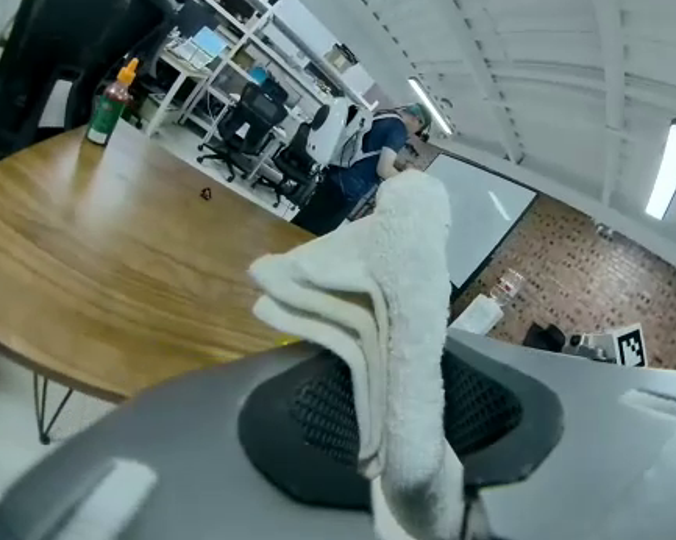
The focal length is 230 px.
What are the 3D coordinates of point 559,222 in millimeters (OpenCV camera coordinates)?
(2825, -489, 2149)

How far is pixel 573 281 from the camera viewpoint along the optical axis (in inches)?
74.79

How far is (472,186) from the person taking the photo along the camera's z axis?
5.418 ft

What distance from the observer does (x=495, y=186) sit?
1.47 meters

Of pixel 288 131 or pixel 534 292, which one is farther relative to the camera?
pixel 288 131

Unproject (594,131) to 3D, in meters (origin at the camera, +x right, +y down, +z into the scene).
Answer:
(2.606, -1.330, 1.232)

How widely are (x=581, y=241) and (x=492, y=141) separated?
93.09 inches

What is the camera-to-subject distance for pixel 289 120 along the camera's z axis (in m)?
3.07

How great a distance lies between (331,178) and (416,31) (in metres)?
2.82

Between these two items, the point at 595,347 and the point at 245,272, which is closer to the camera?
the point at 595,347

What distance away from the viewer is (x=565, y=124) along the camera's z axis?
1494 mm

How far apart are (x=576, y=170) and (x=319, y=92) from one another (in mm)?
3924

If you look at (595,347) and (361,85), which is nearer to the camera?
(595,347)

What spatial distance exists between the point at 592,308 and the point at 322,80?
15.532ft

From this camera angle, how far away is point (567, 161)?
1.95m

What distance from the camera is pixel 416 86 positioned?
260.9 centimetres

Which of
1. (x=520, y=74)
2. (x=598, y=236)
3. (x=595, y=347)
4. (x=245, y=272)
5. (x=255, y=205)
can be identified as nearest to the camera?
(x=595, y=347)

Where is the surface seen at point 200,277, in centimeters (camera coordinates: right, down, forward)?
(-23.0, 1.8, 39.3)

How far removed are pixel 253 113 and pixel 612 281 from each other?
435.2 centimetres

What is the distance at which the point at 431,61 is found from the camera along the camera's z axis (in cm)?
242.1

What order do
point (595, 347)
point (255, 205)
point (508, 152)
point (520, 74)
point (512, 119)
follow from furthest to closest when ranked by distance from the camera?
point (508, 152), point (512, 119), point (520, 74), point (255, 205), point (595, 347)

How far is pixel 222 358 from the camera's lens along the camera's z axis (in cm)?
32.0

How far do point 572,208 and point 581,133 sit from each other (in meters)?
1.05
